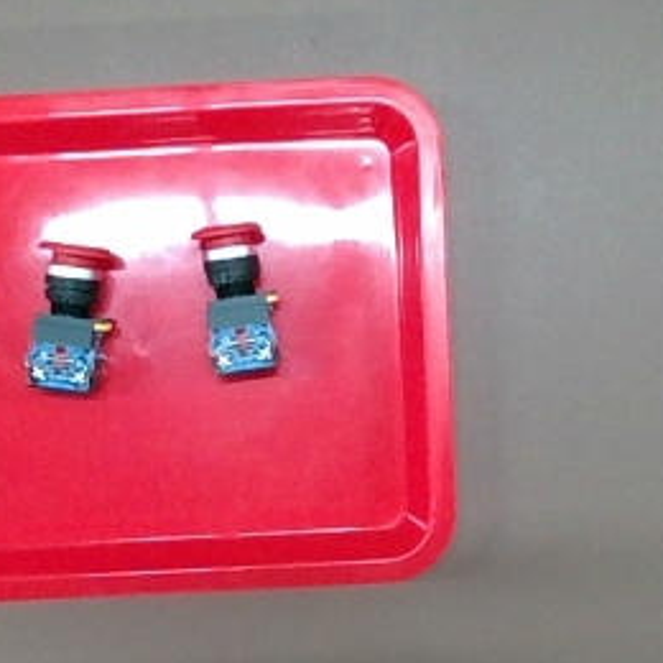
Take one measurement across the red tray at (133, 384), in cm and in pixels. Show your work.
True size ≈ 26.1 cm
Edge pixels: (119, 92), (143, 591)
Size in the image = sqrt((143 - 119)^2 + (591 - 92)^2) = 500 px
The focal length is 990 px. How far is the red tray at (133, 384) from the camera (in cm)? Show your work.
Depth = focal length * true size / size in the image = 990 * 26.1 / 500 = 51.7 cm
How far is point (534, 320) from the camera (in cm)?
54.6
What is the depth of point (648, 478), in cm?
55.6
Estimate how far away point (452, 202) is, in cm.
53.8
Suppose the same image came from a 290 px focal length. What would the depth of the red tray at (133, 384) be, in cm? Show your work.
Depth = focal length * true size / size in the image = 290 * 26.1 / 500 = 15.1 cm
